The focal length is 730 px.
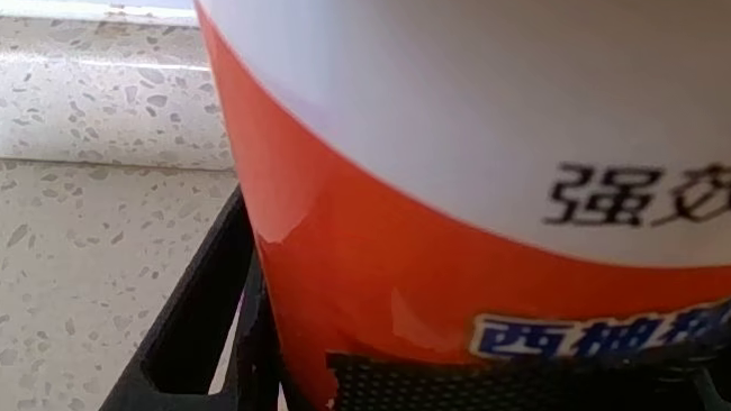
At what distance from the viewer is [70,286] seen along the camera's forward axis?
0.628 ft

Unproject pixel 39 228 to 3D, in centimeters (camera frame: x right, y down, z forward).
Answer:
(-8.9, 0.6, 20.1)

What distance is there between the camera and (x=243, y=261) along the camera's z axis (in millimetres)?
107

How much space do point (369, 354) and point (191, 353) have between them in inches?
1.12

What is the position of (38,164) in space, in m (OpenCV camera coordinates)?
(-0.095, -0.012, 0.213)

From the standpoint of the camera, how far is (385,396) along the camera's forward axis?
3.19 inches

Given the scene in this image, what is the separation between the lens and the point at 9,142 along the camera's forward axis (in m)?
0.211

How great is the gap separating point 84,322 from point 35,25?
8.1cm

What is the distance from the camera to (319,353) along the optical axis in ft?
0.269

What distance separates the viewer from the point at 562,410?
0.078m

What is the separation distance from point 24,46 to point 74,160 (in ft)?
0.114

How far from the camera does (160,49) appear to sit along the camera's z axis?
0.198 metres

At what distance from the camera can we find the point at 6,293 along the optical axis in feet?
0.622

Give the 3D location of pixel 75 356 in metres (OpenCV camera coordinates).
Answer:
(-0.072, 0.037, 0.181)

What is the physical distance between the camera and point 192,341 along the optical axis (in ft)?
0.308
